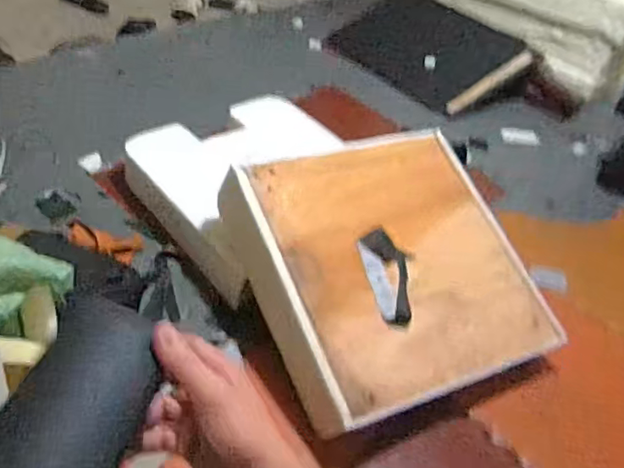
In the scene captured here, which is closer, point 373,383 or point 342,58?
point 373,383

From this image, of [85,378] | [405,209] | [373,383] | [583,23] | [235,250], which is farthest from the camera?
[583,23]

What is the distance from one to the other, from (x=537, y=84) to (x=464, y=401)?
1382 mm

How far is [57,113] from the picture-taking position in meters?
1.559

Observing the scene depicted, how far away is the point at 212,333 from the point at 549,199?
1142mm

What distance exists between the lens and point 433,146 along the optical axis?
1.326 meters

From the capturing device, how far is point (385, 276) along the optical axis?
111.2 centimetres

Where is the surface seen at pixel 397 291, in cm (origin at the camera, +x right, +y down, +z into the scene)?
(15.2, 10.5, 111.2)

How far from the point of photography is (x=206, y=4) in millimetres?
2354

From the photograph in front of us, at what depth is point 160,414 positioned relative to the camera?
44.9cm

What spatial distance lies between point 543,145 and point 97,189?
1462 mm

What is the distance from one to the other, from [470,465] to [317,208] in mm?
546

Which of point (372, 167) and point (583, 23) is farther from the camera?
point (583, 23)

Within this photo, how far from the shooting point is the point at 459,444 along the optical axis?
45.04 inches

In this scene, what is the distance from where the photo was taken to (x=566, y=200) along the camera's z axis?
6.034ft

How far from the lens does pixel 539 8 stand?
2132 mm

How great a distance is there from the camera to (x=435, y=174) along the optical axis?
4.279 feet

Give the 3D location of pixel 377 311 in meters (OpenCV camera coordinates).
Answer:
(0.111, 0.137, 1.069)

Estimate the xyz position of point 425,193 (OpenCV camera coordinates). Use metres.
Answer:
(0.235, -0.089, 1.285)

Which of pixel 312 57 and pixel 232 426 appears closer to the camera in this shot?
pixel 232 426

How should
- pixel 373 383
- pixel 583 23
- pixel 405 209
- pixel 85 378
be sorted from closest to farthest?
pixel 85 378, pixel 373 383, pixel 405 209, pixel 583 23

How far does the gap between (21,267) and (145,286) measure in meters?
0.414

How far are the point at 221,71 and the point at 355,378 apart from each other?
4.208 ft
